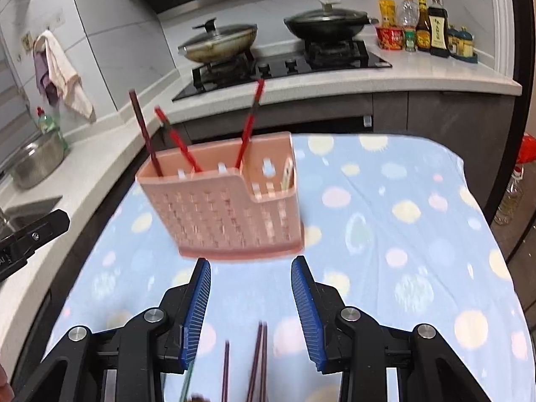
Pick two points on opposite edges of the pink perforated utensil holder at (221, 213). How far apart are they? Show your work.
Real span ~ 15.7 cm
Edge pixels: (212, 142), (228, 259)
Apparent span = sqrt((228 - 212)**2 + (259 - 142)**2) = 118 px
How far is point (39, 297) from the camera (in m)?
0.331
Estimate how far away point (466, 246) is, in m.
0.263
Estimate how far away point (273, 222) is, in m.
0.303
